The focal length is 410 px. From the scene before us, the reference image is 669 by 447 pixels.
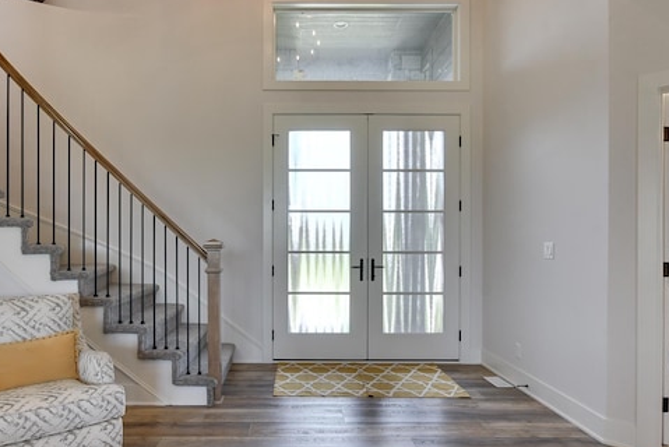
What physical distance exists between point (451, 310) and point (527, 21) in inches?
101

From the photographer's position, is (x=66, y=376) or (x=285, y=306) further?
(x=285, y=306)

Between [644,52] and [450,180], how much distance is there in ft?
5.86

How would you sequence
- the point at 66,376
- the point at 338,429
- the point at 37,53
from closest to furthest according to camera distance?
1. the point at 66,376
2. the point at 338,429
3. the point at 37,53

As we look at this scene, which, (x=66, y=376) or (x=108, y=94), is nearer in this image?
(x=66, y=376)

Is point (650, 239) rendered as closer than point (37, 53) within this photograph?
Yes

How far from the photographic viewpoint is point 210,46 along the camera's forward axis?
3.99m

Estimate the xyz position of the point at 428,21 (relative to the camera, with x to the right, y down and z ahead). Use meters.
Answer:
(0.92, -2.03, 4.43)

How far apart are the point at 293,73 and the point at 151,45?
1.40 meters

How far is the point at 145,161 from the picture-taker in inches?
153

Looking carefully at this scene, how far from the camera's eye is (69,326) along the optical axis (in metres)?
2.32

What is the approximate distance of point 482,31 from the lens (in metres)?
4.32

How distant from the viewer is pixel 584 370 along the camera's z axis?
9.33ft

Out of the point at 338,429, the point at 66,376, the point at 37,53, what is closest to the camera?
the point at 66,376

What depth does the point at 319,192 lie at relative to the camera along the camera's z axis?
13.4 feet

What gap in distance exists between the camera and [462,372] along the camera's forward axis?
386 cm

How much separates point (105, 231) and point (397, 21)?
11.8ft

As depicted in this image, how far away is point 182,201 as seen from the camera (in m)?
3.91

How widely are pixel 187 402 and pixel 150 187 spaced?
2074 mm

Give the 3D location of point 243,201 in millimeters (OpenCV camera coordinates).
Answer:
(-902, -207, 3990)

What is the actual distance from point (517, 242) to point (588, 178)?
91 centimetres

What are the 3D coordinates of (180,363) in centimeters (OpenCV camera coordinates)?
(-116, 106, 295)

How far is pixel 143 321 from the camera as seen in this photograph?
292cm
